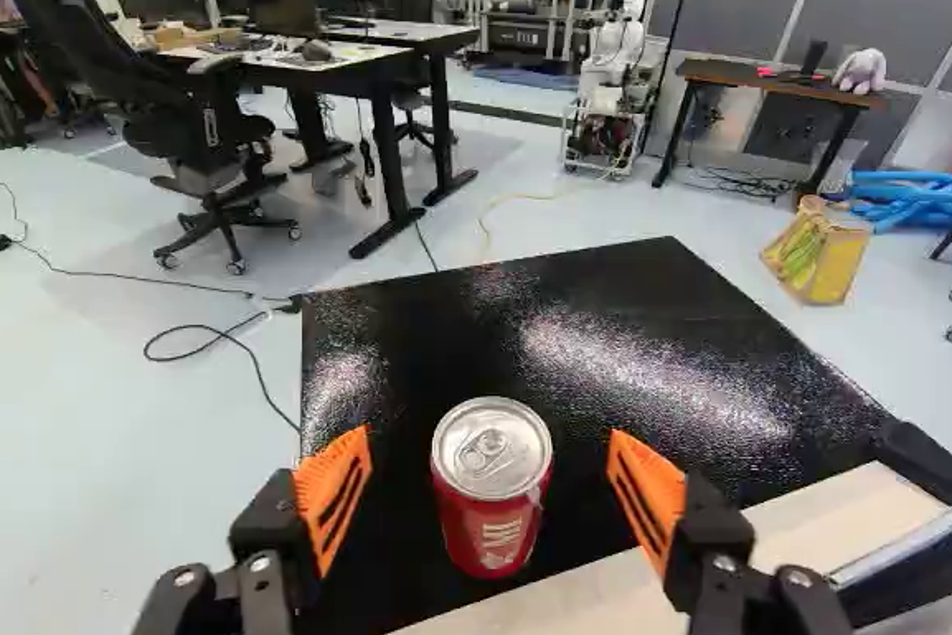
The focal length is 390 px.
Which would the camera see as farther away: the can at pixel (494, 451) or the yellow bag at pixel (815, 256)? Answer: the yellow bag
